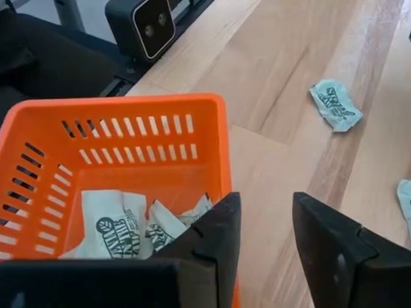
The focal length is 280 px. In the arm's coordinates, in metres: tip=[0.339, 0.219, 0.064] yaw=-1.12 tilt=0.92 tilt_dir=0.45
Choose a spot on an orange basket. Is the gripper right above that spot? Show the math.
Orange basket: pixel (118, 136)
Going straight down, the gripper lands at: (256, 247)
Gap right in the picture ≈ -0.083 m
Gap up in the picture ≈ 0.055 m
Picture right, in the arm's axes = (cos(yaw), sin(yaw)) = (cos(-1.12), sin(-1.12)) = (0.436, -0.900)
Picture up, in the arm's axes = (-sin(yaw), cos(yaw)) = (0.900, 0.436)
Move = gap right × picture right + gap up × picture up = -0.083 × (0.436, -0.900) + 0.055 × (0.900, 0.436) = (0.013, 0.099) m
New position = tip + move = (0.339, 0.219) + (0.013, 0.099) = (0.352, 0.318) m
Length of the move = √(0.013² + 0.099²) = 0.100 m
Lined up (within 0.02 m)? 0.100 ≥ 0.02, so no
